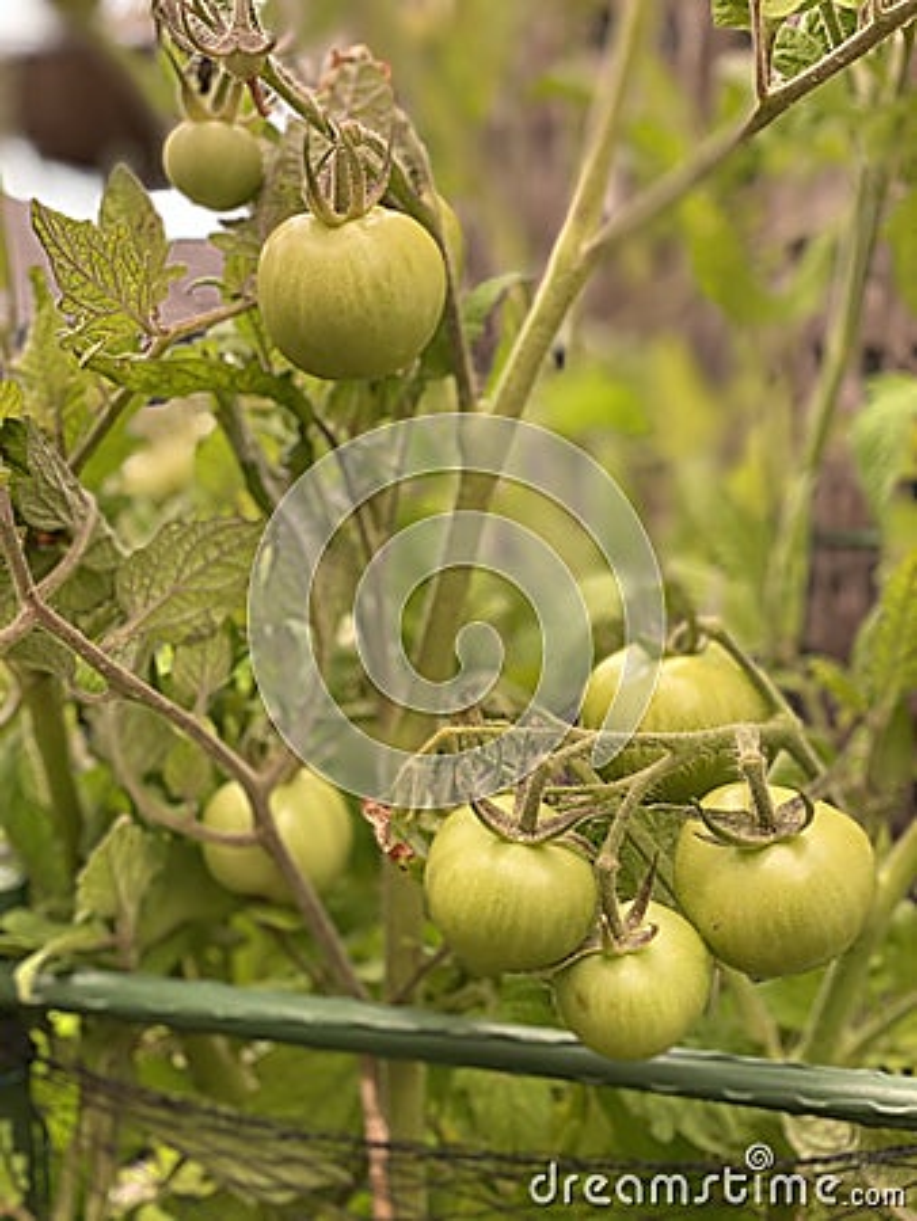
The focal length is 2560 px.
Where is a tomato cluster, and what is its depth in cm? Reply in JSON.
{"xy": [712, 880], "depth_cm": 61.7}
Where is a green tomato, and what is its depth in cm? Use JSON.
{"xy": [777, 888], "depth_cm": 60.8}
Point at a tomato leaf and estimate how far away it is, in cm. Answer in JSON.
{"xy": [196, 375], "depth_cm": 68.9}
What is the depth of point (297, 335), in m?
0.620
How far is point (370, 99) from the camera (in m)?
0.701
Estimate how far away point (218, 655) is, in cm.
75.1
